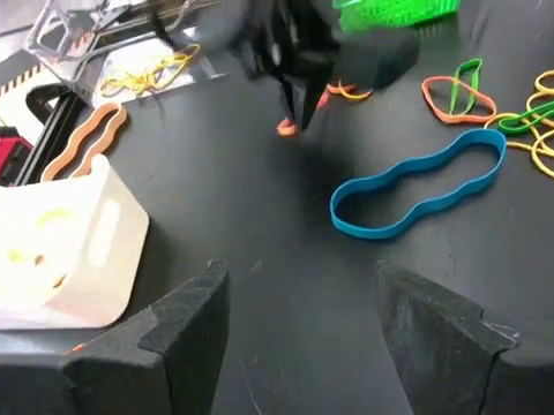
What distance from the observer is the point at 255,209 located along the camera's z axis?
34.9 cm

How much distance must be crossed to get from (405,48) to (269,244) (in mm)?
181

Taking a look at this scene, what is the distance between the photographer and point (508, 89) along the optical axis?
0.342 m

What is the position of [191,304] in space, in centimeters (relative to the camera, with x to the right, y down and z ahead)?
(-1.8, 2.0, 7.5)

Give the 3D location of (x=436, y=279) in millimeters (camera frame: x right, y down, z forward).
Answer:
(115, 52, 270)

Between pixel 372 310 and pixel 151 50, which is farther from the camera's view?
pixel 151 50

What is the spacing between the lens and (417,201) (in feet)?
1.008

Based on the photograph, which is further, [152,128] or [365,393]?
[152,128]

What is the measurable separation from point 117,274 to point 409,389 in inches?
11.16

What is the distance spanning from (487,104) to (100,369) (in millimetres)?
378

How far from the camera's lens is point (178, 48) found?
0.523 meters

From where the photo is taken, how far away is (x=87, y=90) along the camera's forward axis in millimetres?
519

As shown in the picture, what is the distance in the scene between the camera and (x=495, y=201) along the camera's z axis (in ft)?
0.948

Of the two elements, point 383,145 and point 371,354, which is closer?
point 371,354

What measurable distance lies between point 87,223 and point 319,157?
211 mm

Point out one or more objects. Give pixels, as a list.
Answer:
- blue band (418,183)

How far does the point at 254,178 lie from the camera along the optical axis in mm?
370

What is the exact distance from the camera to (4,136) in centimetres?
151.5
